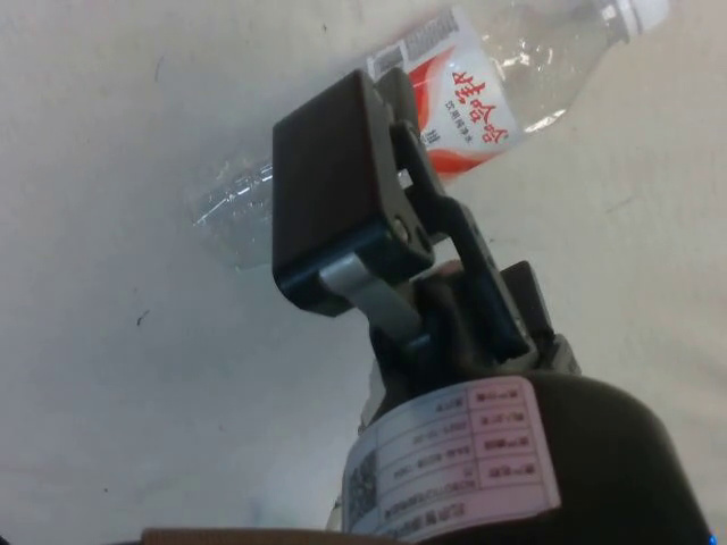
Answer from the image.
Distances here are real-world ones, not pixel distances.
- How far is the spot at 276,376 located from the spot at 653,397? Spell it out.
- twenty-eight centimetres
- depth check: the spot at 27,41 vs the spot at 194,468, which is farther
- the spot at 194,468
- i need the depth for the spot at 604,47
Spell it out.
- twenty-nine centimetres
